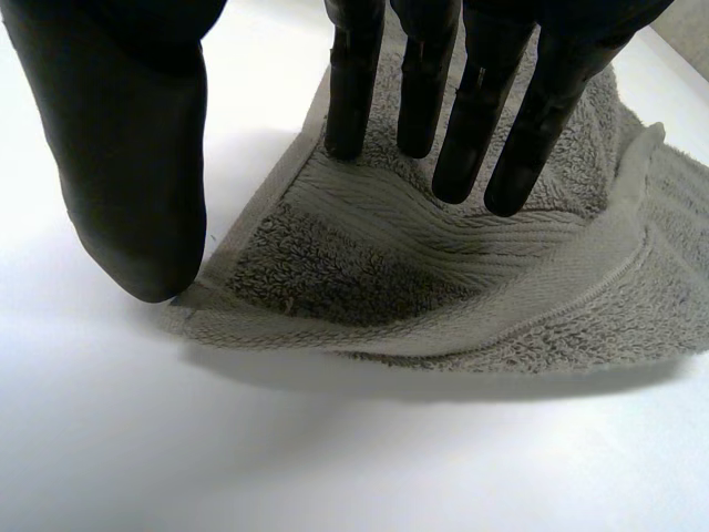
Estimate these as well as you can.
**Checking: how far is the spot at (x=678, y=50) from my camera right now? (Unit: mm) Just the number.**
755

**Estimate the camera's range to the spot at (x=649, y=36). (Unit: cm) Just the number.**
75.6

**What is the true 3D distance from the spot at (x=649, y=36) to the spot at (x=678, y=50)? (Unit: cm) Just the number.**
5.6

